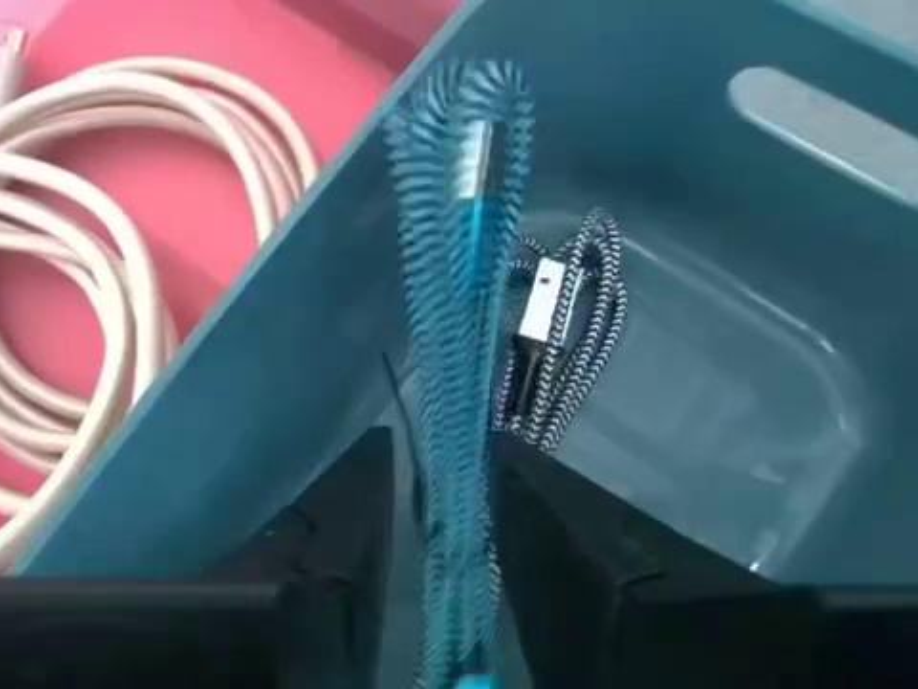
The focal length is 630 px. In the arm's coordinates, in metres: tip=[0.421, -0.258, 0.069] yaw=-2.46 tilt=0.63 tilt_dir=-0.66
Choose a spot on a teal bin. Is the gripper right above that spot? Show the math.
Teal bin: pixel (785, 423)
Going straight down, the gripper lands at: (461, 473)
Error right in the image ≈ 0.086 m
Error up in the image ≈ 0.013 m
Image right, in the arm's axes = (cos(yaw), sin(yaw)) = (cos(-2.46), sin(-2.46)) = (-0.777, -0.630)
Image up, in the arm's axes = (-sin(yaw), cos(yaw)) = (0.630, -0.777)
Move = error right × image right + error up × image up = 0.086 × (-0.777, -0.630) + 0.013 × (0.630, -0.777) = (-0.059, -0.064) m
Target = tip + move = (0.421, -0.258) + (-0.059, -0.064) = (0.362, -0.322) m
Length of the move = √((-0.059)² + (-0.064)²) = 0.087 m
Lined up (within 0.02 m)? 0.087 ≥ 0.02, so no
